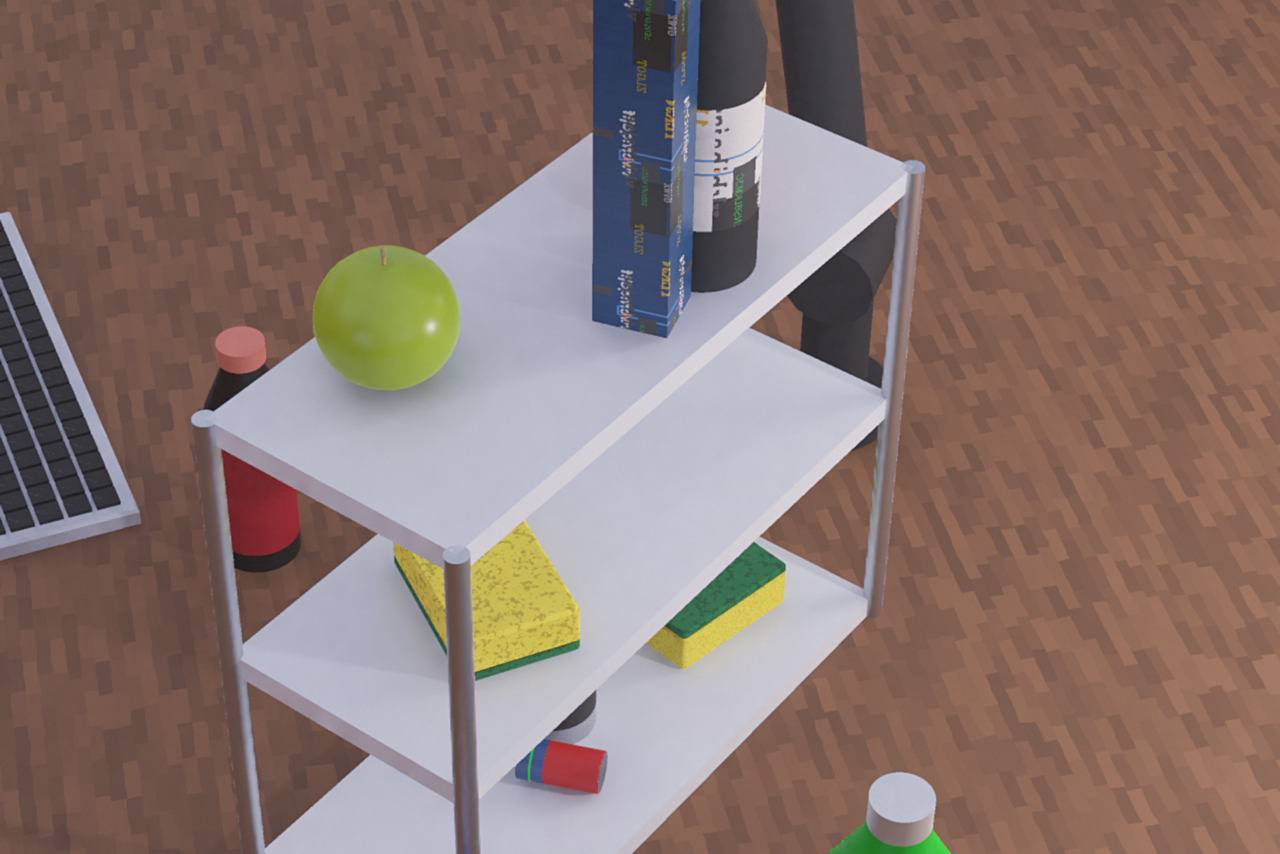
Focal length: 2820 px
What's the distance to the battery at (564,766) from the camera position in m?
1.64
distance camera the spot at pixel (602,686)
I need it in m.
1.72
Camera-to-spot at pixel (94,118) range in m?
2.21
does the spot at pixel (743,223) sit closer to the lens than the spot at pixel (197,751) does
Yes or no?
Yes.
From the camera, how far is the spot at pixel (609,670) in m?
1.52
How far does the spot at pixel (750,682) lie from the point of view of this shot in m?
1.73
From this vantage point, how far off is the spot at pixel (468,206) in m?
2.13
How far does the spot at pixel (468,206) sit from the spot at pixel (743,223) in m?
0.69
